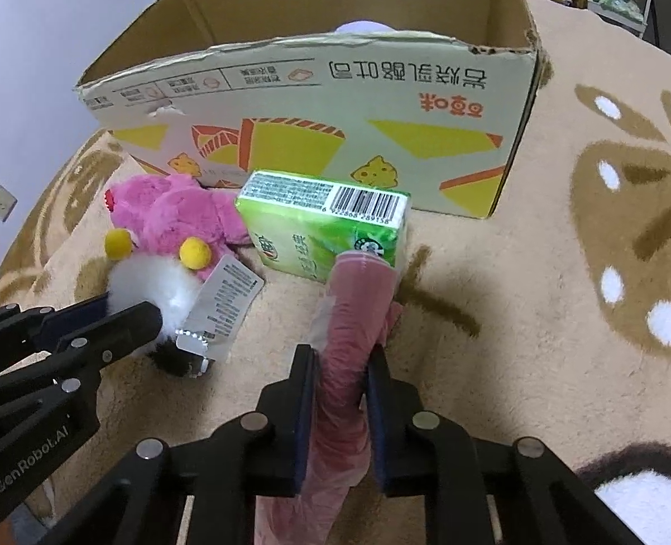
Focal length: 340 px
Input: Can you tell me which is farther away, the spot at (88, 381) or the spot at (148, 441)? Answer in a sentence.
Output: It's the spot at (88, 381).
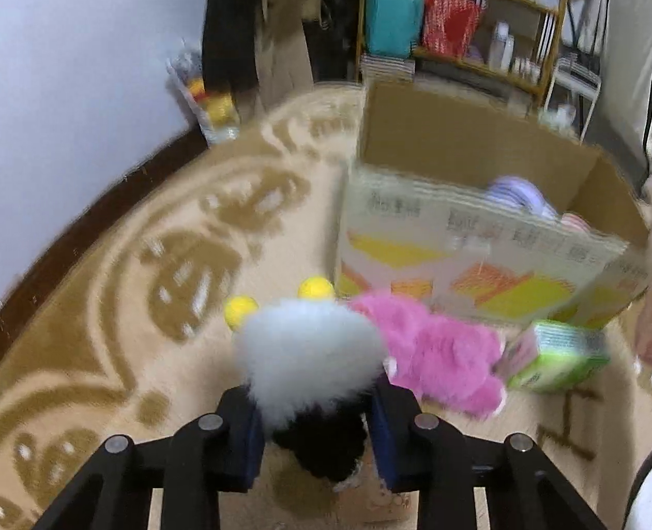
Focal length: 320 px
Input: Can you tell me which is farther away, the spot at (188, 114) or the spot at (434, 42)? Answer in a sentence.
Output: It's the spot at (188, 114).
